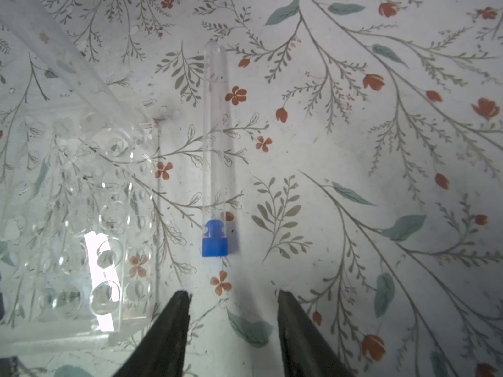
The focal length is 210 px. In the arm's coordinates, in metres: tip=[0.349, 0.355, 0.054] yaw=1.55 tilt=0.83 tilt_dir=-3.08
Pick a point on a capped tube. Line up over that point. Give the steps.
Capped tube: at (215, 147)
Going straight down, the gripper lands at: (235, 294)
Offset right in the picture ≈ -0.014 m
Offset up in the picture ≈ 0.093 m
Picture right, in the arm's axes = (cos(yaw), sin(yaw)) = (cos(1.55), sin(1.55)) = (0.021, 1.000)
Picture up, in the arm's axes = (-sin(yaw), cos(yaw)) = (-1.000, 0.021)
Move = offset right · picture right + offset up · picture up = -0.014 · (0.021, 1.000) + 0.093 · (-1.000, 0.021) = (-0.093, -0.012) m
Goal = tip + move = (0.349, 0.355) + (-0.093, -0.012) = (0.256, 0.343) m
Length of the move = √((-0.093)² + (-0.012)²) = 0.094 m
Lined up to begin with (within 0.02 m)? 0.094 ≥ 0.02, so no
